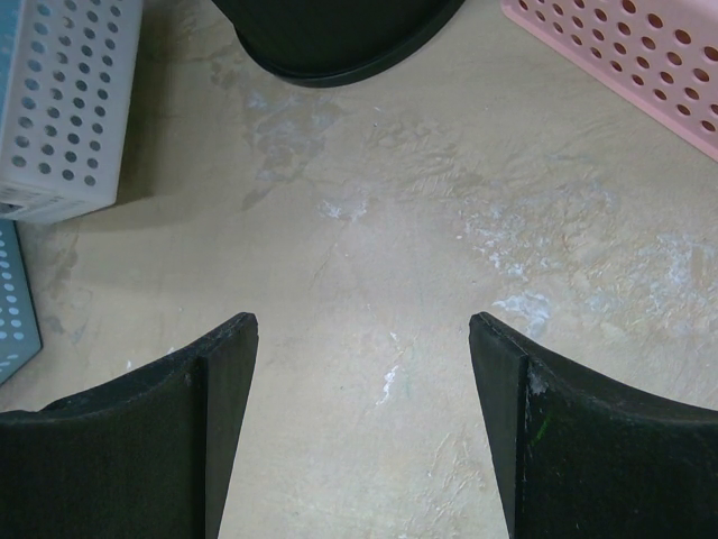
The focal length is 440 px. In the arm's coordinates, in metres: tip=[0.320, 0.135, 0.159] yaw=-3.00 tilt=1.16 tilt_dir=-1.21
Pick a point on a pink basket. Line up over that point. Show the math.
Pink basket: pixel (652, 49)
Going straight down, the gripper lands at: (466, 344)
Gap right in the picture ≈ 0.113 m
Gap up in the picture ≈ 0.139 m
Picture right, in the arm's axes = (cos(yaw), sin(yaw)) = (cos(-3.00), sin(-3.00)) = (-0.990, -0.141)
Picture up, in the arm's axes = (-sin(yaw), cos(yaw)) = (0.141, -0.990)
Move = gap right × picture right + gap up × picture up = 0.113 × (-0.990, -0.141) + 0.139 × (0.141, -0.990) = (-0.092, -0.154) m
Goal = tip + move = (0.320, 0.135) + (-0.092, -0.154) = (0.228, -0.019) m
Distance to move = √((-0.092)² + (-0.154)²) = 0.179 m
Lined up already (within 0.02 m)? 0.179 ≥ 0.02, so no
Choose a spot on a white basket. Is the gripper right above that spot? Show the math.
White basket: pixel (73, 53)
Going straight down, the gripper lands at: (466, 344)
Gap right in the picture ≈ -0.270 m
Gap up in the picture ≈ 0.227 m
Picture right, in the arm's axes = (cos(yaw), sin(yaw)) = (cos(-3.00), sin(-3.00)) = (-0.990, -0.141)
Picture up, in the arm's axes = (-sin(yaw), cos(yaw)) = (0.141, -0.990)
Move = gap right × picture right + gap up × picture up = -0.270 × (-0.990, -0.141) + 0.227 × (0.141, -0.990) = (0.299, -0.187) m
Goal = tip + move = (0.320, 0.135) + (0.299, -0.187) = (0.619, -0.052) m
Distance to move = √(0.299² + (-0.187)²) = 0.353 m
Lined up (within 0.02 m)? 0.353 ≥ 0.02, so no
